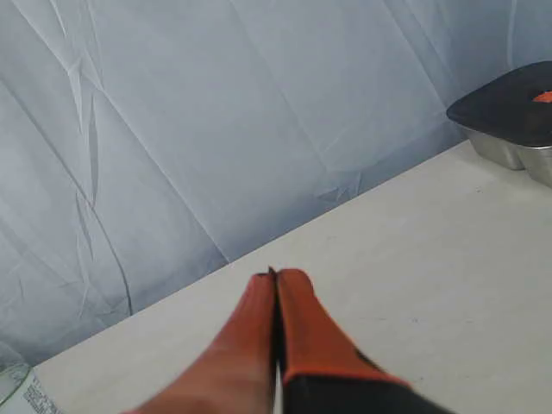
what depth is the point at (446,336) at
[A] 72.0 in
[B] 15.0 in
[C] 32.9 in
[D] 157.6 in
B
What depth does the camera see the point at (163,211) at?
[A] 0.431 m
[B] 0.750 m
B
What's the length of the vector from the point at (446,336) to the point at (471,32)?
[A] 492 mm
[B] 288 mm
A
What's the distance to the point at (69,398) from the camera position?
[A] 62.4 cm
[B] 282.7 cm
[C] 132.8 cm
A
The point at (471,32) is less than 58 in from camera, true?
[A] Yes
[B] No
A
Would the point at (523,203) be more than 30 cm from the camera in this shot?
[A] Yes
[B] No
A
